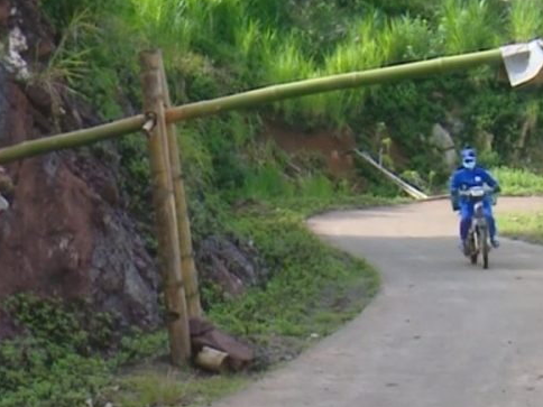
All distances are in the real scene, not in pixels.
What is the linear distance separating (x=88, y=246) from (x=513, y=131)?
92.0 ft

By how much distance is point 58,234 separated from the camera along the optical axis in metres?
10.8

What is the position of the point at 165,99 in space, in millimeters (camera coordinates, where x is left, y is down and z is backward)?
(696, -691, -10379)

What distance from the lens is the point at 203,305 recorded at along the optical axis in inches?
502

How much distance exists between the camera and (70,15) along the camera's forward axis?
12890 mm

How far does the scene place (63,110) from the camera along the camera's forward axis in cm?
1180

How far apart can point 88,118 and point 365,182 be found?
23.9m

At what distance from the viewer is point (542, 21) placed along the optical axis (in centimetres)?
3793

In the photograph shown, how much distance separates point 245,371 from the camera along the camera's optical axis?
1033 cm

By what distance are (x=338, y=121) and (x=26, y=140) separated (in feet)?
84.5

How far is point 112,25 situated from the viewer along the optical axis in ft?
45.5

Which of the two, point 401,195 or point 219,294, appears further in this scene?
point 401,195

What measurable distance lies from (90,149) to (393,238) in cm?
1150

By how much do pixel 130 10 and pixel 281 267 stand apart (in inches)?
123

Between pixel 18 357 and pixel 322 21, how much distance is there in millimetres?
29944

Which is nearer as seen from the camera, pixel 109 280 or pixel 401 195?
pixel 109 280

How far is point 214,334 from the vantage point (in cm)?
1050

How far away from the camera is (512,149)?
1499 inches

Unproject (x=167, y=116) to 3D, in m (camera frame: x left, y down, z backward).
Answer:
(0.68, -0.57, -10.29)

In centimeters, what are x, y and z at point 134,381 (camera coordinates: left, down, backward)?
(84, 110, -964)
